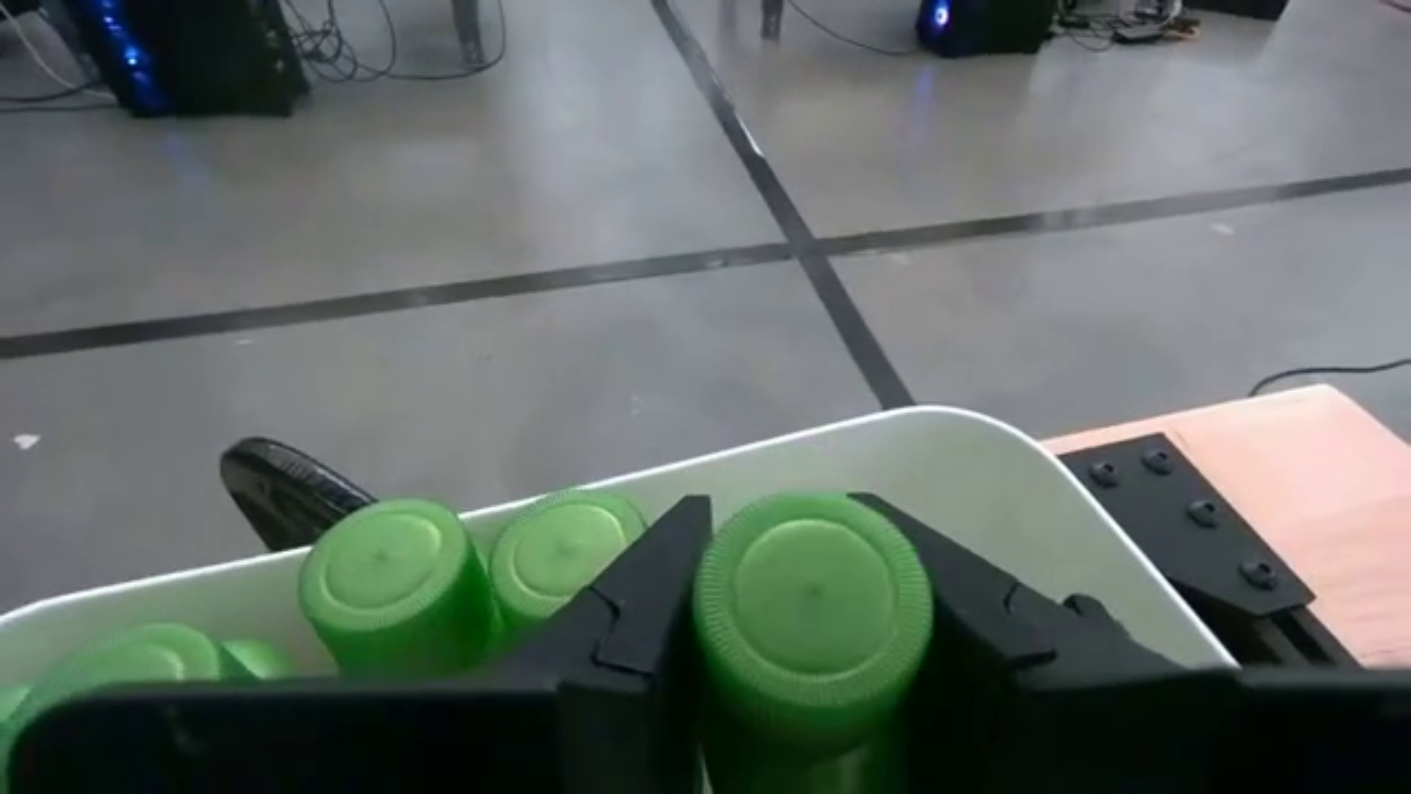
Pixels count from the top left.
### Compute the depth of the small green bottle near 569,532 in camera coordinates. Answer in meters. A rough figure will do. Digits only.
0.10

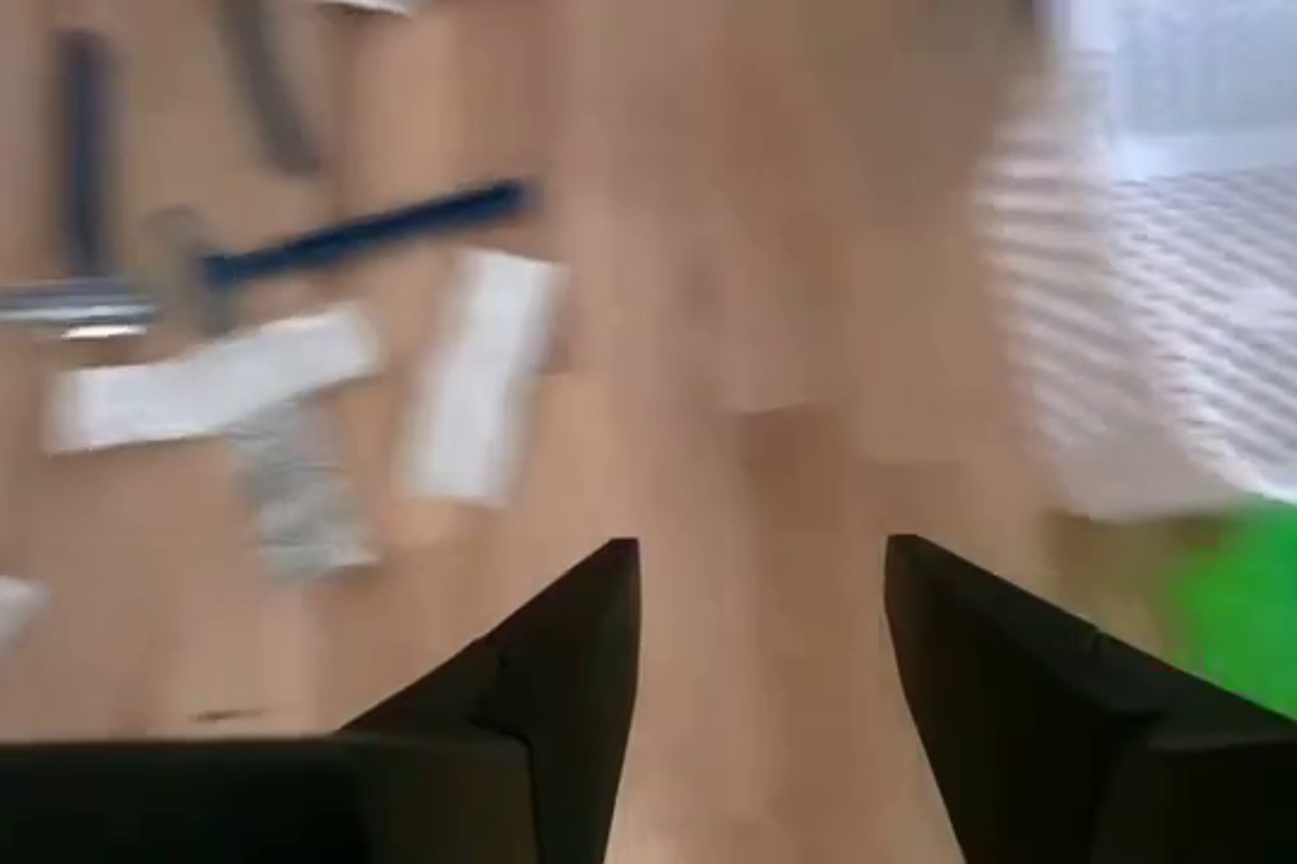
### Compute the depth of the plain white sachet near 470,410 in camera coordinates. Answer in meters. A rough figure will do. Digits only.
0.24

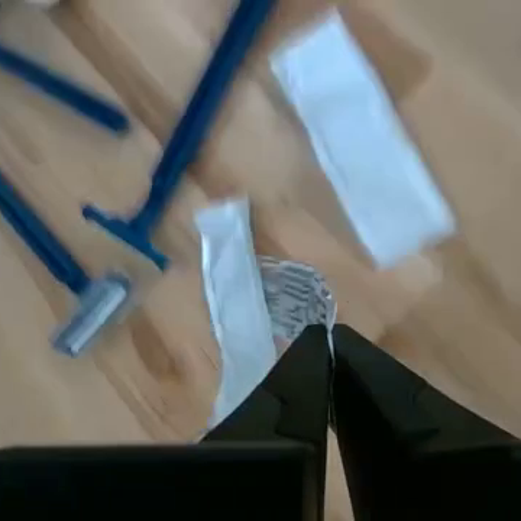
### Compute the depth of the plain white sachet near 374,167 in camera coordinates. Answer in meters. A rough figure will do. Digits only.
0.15

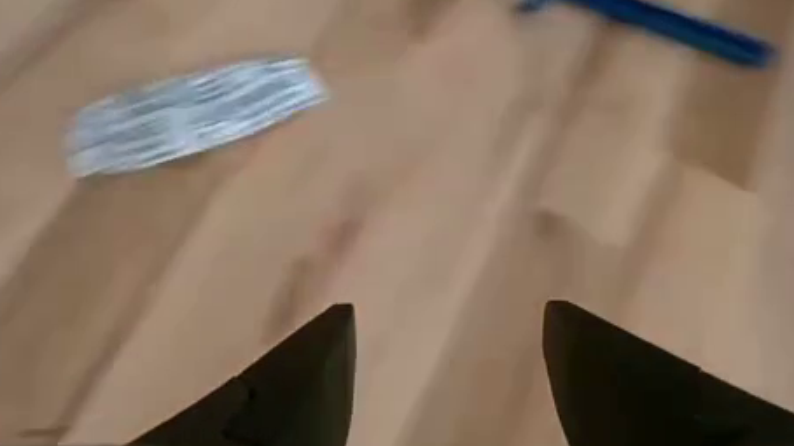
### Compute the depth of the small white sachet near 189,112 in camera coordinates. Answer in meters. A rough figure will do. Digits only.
0.19

